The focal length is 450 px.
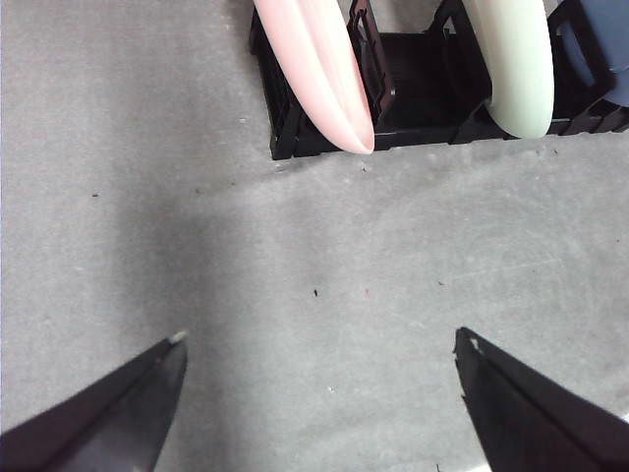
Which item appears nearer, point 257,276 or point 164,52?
point 257,276

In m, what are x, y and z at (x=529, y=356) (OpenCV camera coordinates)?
(0.175, 0.101, 0.379)

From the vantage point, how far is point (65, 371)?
0.29m

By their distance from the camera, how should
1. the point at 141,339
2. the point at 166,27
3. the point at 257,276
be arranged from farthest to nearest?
1. the point at 166,27
2. the point at 257,276
3. the point at 141,339

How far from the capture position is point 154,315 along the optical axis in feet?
1.04

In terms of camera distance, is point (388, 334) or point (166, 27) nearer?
point (388, 334)

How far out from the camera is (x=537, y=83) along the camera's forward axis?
30.7cm

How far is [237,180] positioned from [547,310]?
0.29m

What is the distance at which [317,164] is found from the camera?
1.271ft

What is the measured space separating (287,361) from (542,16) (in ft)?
0.96

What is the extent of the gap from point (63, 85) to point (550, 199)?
1.450 ft

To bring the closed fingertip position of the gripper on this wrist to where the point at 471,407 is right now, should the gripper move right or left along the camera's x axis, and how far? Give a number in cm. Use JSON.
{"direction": "right", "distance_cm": 3.6}

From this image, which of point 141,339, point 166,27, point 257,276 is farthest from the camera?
point 166,27

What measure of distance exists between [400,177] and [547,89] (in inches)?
5.32

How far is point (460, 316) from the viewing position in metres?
0.38

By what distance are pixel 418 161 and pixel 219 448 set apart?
28.8cm

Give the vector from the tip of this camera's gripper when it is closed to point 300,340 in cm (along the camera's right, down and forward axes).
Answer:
(-1.7, 4.9, 21.5)

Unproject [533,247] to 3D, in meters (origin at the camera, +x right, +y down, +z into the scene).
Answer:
(0.195, 0.010, 0.413)

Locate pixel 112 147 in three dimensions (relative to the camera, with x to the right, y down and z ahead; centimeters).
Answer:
(-16.2, -6.9, 34.7)

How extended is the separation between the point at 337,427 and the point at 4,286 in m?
0.25

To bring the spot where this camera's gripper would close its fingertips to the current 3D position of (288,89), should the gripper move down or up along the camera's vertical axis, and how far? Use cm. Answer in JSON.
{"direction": "up", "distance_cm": 13.1}

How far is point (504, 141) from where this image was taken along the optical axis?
0.45 meters

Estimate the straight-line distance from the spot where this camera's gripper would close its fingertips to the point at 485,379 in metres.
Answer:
0.04

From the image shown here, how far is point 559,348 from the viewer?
0.39 metres

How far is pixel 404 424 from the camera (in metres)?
0.34

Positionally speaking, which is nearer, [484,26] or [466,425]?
[484,26]

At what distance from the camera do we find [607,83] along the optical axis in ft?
1.33
